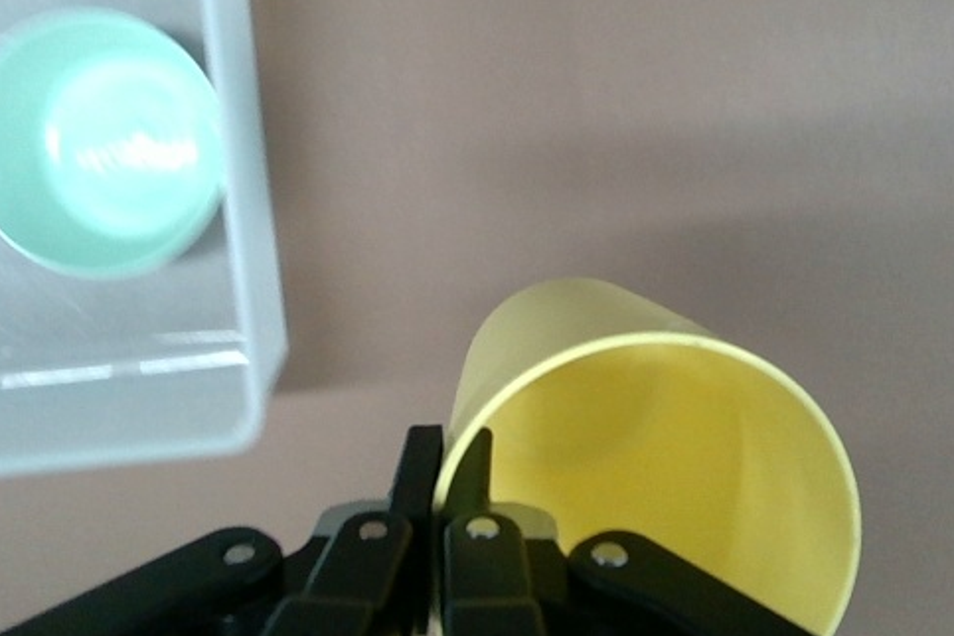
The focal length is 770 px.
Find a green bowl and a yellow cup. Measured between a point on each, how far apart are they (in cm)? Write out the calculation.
Green bowl: at (89, 115), depth: about 39.3 cm
Yellow cup: at (635, 421), depth: about 20.7 cm
Offset across the image: about 26.9 cm
Depth offset = 39.3 - 20.7 = 18.6 cm
Distance = sqrt(offset across the image^2 + depth offset^2) = sqrt(26.9^2 + 18.6^2) = 32.7 cm
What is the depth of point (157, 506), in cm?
40.7
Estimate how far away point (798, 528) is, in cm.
15.0
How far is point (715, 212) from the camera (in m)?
0.411
